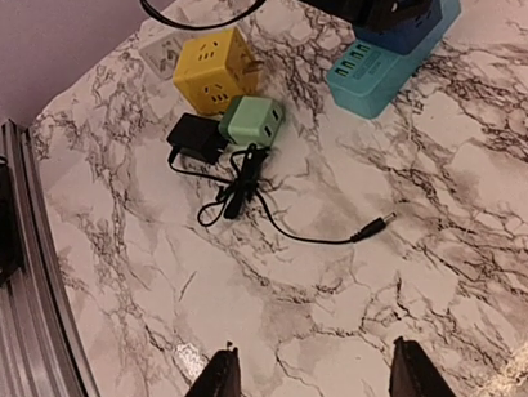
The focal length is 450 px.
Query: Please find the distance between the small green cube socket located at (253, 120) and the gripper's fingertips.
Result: The gap is 11.7 inches.
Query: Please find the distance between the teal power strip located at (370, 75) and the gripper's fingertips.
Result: The gap is 11.3 inches.
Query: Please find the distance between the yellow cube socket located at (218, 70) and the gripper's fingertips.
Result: The gap is 12.8 inches.
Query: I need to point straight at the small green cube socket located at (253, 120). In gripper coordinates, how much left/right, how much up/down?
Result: Move the gripper 1.7 inches left and 2.4 inches down.
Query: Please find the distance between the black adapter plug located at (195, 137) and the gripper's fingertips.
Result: The gap is 12.7 inches.
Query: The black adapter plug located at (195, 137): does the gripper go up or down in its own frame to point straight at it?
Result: In the gripper frame, pointing straight at the black adapter plug located at (195, 137) requires the gripper to move down.
